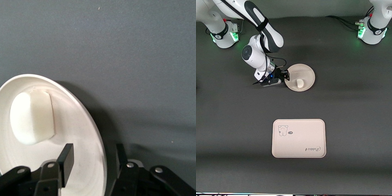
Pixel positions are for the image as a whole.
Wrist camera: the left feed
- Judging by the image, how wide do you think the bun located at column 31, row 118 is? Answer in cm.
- around 4.9 cm
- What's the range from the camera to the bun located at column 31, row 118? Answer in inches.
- around 6.7 in
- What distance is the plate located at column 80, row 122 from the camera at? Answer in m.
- around 0.178 m
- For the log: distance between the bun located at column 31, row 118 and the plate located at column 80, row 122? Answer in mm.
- around 53 mm
